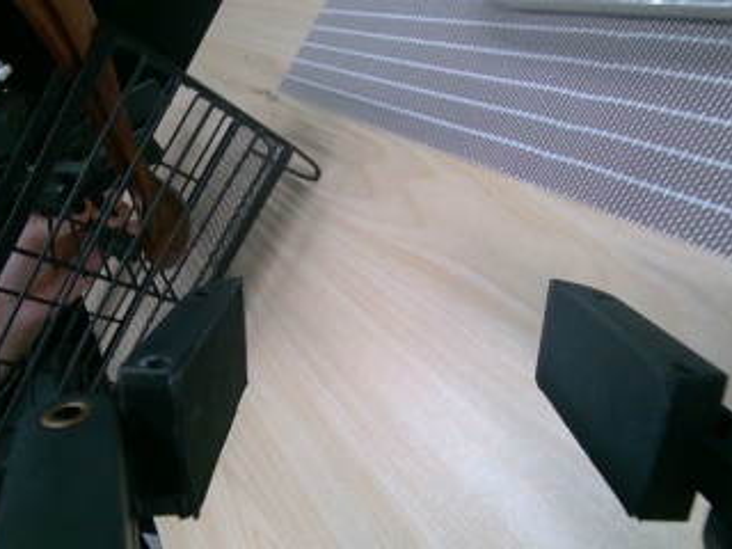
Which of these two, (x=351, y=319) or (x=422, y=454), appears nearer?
(x=422, y=454)

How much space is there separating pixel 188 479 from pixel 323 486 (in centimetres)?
16.2

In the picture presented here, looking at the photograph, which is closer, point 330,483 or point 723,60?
point 723,60

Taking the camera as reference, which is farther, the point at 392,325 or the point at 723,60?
the point at 392,325

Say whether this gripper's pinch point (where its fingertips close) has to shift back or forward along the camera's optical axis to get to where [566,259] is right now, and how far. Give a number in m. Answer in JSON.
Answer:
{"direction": "forward", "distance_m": 0.065}

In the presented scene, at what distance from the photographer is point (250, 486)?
0.249 m

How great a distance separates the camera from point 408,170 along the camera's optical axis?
0.798ft

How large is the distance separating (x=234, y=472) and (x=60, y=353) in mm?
237

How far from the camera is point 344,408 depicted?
0.224 m

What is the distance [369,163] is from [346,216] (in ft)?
0.100

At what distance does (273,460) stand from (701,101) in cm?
22.8

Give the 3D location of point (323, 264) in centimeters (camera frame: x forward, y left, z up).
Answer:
(26.4, 2.3, 0.5)

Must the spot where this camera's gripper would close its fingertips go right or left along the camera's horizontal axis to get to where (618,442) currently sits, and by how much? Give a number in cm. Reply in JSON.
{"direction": "right", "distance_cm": 3.5}

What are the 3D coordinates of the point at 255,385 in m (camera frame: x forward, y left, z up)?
(0.271, 0.061, -0.061)

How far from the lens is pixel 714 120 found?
159 millimetres

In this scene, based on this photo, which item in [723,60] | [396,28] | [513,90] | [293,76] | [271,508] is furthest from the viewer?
[293,76]

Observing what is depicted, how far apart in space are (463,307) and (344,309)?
6.6cm

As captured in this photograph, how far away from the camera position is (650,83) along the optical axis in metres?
0.176

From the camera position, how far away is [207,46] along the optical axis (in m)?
0.482

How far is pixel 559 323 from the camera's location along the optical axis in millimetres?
98

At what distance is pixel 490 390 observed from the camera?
0.596 ft

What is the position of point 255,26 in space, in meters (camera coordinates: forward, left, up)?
(0.417, 0.094, 0.211)

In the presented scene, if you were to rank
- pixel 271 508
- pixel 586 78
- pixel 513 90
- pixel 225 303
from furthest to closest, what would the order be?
1. pixel 271 508
2. pixel 513 90
3. pixel 586 78
4. pixel 225 303

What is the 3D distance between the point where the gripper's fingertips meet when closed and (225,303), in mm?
38

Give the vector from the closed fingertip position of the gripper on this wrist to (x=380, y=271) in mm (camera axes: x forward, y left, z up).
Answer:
(122, -3, 8)

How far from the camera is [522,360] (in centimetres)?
17.7

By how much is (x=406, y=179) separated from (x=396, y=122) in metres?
0.038
